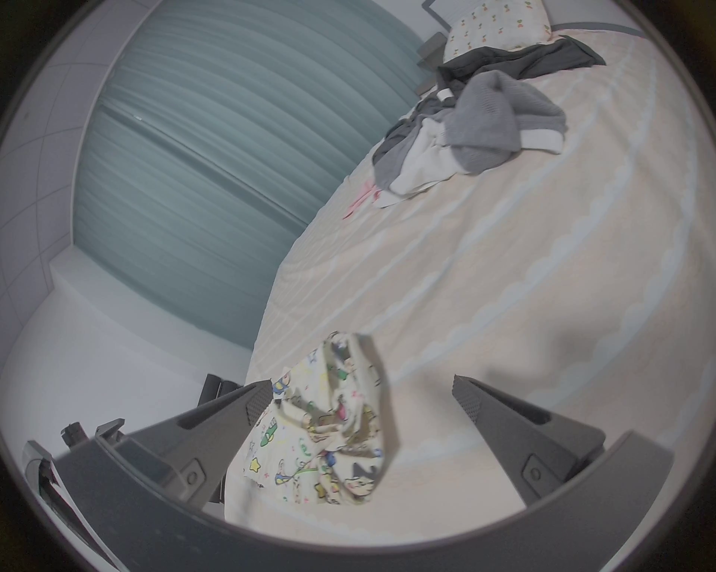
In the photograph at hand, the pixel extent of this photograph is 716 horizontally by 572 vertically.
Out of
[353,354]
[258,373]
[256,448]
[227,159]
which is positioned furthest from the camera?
[227,159]

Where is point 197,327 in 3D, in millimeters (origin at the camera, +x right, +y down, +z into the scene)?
(-1774, 458, 1729)

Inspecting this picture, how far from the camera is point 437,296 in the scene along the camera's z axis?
0.19m

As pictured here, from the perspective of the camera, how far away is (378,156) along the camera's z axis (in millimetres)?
423

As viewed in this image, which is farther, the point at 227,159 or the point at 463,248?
the point at 227,159

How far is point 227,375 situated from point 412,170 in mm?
2323

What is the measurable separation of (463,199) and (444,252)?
0.09 meters

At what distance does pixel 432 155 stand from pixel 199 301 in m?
2.19

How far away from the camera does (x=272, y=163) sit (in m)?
1.13

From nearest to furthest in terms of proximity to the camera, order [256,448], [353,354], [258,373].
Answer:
[353,354]
[256,448]
[258,373]

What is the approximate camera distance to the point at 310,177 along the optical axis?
4.063ft

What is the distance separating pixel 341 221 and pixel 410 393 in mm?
563

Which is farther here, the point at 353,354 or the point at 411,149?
the point at 411,149

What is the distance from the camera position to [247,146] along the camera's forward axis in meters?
1.02

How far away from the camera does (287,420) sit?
189 mm

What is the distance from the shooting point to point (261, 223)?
53.48 inches

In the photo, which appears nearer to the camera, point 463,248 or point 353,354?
point 463,248

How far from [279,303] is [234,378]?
1.67 meters

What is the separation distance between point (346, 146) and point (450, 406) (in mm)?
1495

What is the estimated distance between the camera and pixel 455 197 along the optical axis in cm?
23.3

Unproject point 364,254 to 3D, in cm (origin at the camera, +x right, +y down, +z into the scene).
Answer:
(1.4, -6.2, 36.2)

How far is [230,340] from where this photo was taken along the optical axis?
1.93 metres

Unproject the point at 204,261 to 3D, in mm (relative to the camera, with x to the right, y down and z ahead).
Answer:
(-1344, -219, 1406)
